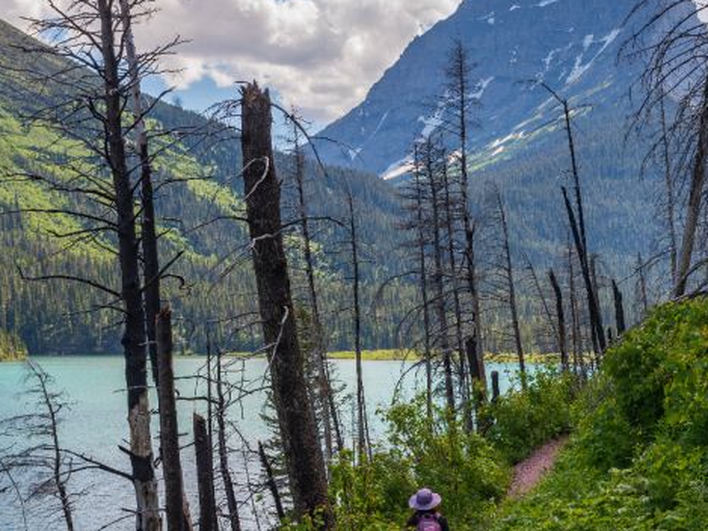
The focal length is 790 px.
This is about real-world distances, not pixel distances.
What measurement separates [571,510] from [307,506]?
9.21 ft

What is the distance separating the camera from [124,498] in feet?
122

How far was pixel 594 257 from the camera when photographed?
89.5 ft

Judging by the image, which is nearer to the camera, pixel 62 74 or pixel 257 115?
pixel 257 115

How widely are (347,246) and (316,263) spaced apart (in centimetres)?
328

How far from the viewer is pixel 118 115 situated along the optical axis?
12.3 metres

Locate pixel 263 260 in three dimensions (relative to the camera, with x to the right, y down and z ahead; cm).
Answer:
(-90, -4, 824)

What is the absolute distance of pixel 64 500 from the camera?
18.2 metres

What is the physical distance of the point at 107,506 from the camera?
3457 cm

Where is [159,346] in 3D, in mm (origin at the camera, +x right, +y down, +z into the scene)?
(-2897, 1244, 12318)

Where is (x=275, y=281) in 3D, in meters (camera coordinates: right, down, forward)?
(-0.78, 0.17, 8.27)

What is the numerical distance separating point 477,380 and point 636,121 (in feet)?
42.1

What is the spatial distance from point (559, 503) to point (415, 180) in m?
20.9

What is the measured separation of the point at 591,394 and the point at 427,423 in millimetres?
3353

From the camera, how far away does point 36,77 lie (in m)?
11.9

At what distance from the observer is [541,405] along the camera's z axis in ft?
63.5

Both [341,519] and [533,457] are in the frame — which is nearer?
[341,519]

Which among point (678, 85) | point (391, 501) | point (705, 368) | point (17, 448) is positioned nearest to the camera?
point (705, 368)

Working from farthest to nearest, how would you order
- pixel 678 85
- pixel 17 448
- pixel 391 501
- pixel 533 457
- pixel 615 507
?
pixel 17 448 → pixel 533 457 → pixel 391 501 → pixel 678 85 → pixel 615 507

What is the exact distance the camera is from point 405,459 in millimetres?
15555

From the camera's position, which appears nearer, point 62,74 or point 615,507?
point 615,507

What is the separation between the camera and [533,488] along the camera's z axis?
13008 millimetres

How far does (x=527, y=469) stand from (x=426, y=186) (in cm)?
1348
